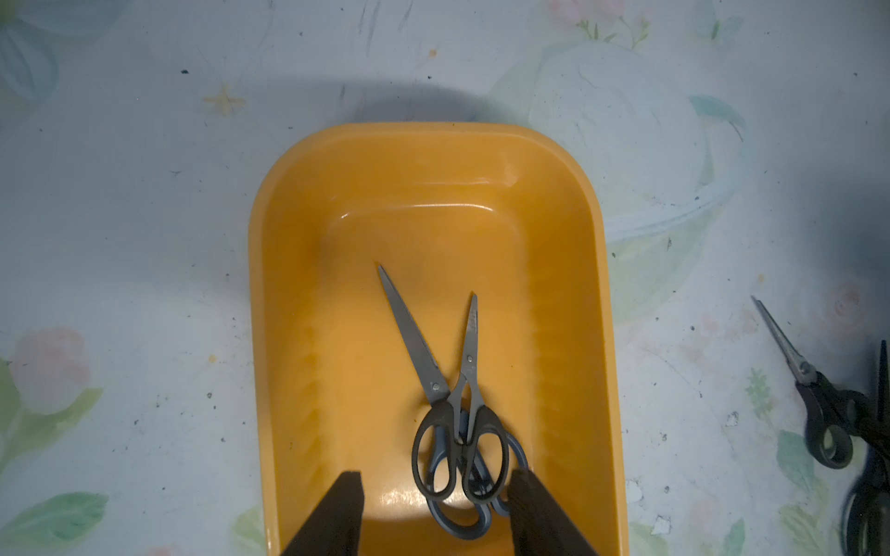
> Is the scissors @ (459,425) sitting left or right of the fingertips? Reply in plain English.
Compared with the jaws, the scissors @ (459,425) are off to the right.
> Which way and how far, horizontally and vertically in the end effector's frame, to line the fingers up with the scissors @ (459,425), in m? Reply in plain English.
In the gripper's frame, pointing the fingers straight at the scissors @ (459,425) calls for a shift of 0.014 m to the right and 0.067 m down.
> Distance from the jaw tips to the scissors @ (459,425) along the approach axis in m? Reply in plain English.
Ignoring sideways offset, the scissors @ (459,425) are ahead of the fingertips along the gripper's axis by 0.074 m.
